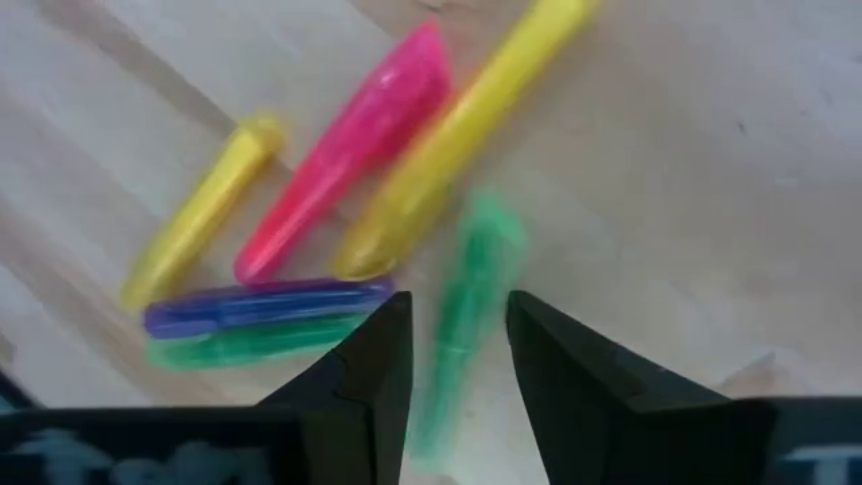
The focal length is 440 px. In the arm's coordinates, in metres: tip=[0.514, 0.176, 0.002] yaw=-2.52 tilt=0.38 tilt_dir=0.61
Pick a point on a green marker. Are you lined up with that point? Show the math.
Green marker: at (465, 303)
Going straight down, the gripper lands at: (474, 310)
Gap right in the picture: about -0.003 m
Gap up in the picture: about 0.001 m
Picture right, in the arm's axes = (cos(yaw), sin(yaw)) = (cos(-2.52), sin(-2.52)) = (-0.813, -0.582)
Picture up, in the arm's axes = (-sin(yaw), cos(yaw)) = (0.582, -0.813)
Move = gap right * picture right + gap up * picture up = -0.003 * (-0.813, -0.582) + 0.001 * (0.582, -0.813) = (0.003, 0.001) m
New position = tip + move = (0.514, 0.176) + (0.003, 0.001) = (0.517, 0.177) m
Length of the move = sqrt(0.003^2 + 0.001^2) = 0.003 m
Lined up (within 0.02 m)? 0.003 < 0.02, so yes
